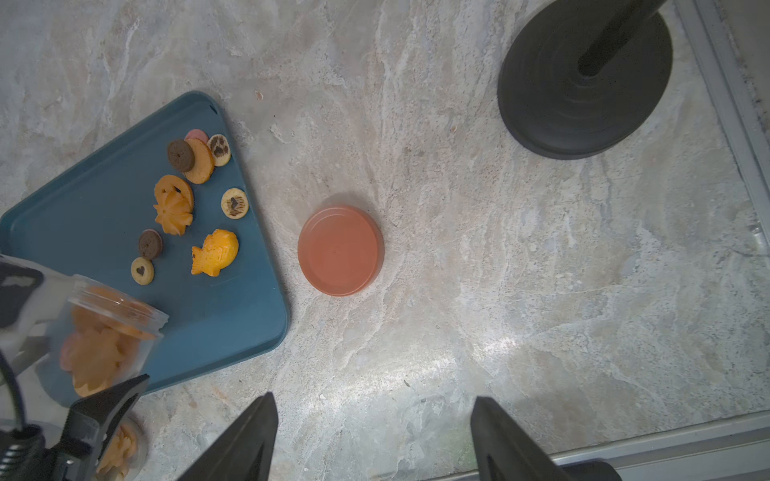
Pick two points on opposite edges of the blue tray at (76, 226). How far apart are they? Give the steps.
Real size ≈ 29.0 cm
Edge pixels: (93, 153), (232, 364)
Size in the image = √((232 - 93)² + (364 - 153)²) = 253 px
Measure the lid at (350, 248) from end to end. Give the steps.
Real size ≈ 8.5 cm
Edge pixels: (298, 258), (383, 243)
Size in the image = √((383 - 298)² + (258 - 243)²) = 86 px
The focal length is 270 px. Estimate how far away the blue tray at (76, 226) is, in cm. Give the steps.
Distance = focal length · real size / size in the image = 270 · 29.0 / 253 = 30.9 cm
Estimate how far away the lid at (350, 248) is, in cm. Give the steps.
Distance = focal length · real size / size in the image = 270 · 8.5 / 86 = 26.7 cm
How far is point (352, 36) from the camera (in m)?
0.258
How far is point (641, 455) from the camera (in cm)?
20.2
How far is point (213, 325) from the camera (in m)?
0.309
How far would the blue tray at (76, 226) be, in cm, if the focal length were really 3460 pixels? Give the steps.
Distance = focal length · real size / size in the image = 3460 · 29.0 / 253 = 396.6 cm
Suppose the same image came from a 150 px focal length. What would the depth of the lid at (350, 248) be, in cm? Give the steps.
Distance = focal length · real size / size in the image = 150 · 8.5 / 86 = 14.8 cm
